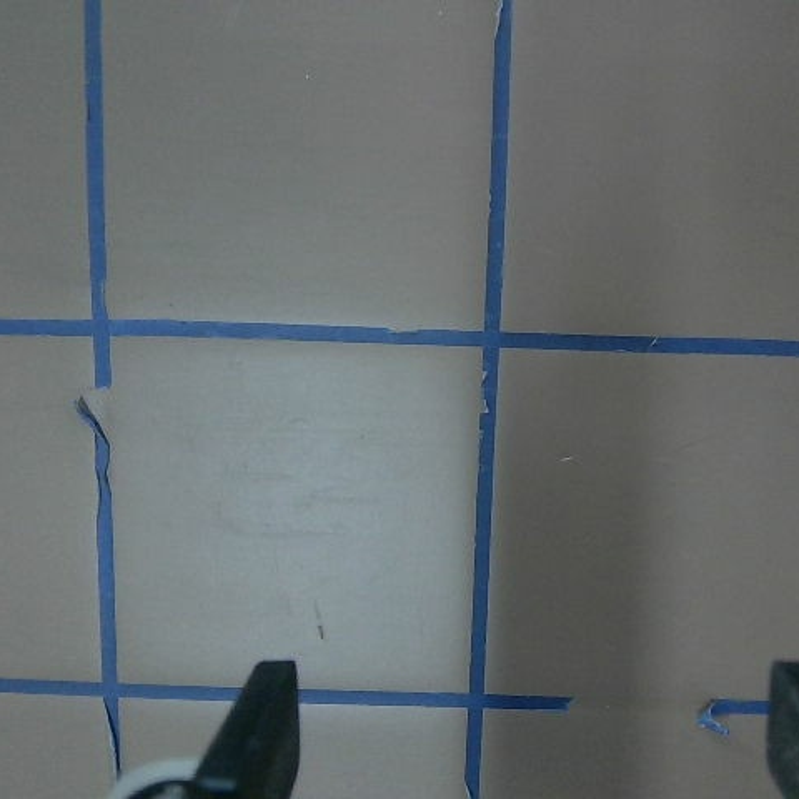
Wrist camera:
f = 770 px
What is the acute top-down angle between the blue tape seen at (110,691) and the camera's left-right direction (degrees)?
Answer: 88 deg
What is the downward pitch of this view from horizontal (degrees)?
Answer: 81 deg
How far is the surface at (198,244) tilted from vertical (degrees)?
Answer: 90 deg
